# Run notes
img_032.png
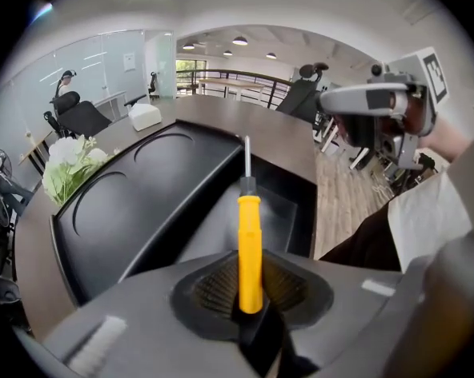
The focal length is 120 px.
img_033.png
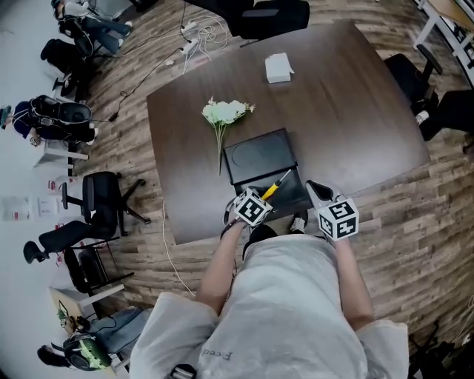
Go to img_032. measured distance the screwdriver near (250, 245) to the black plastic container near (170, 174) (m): 0.11
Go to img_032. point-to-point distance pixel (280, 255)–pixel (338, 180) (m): 2.00
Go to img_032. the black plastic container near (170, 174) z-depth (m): 0.12
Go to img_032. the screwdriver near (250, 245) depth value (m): 0.10
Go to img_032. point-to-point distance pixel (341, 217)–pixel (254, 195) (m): 1.45
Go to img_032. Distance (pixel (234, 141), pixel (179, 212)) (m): 0.12
